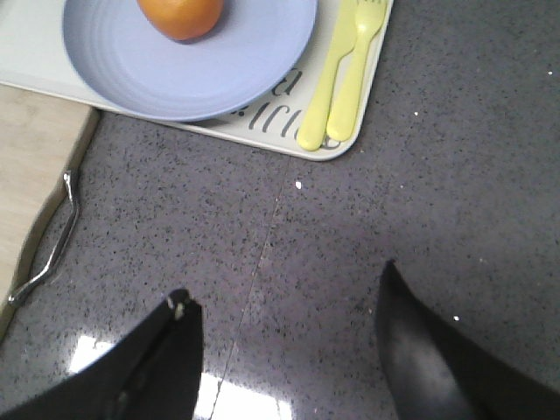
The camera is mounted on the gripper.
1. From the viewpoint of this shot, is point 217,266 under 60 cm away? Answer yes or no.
Yes.
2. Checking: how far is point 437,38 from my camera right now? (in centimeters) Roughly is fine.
39 cm from the camera.
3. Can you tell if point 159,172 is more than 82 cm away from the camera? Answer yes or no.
No.
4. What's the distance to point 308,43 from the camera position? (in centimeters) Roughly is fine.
40 cm or so.
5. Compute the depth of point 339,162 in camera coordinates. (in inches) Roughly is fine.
About 14 in from the camera.
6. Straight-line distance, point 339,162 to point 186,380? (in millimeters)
That's roughly 280 mm.
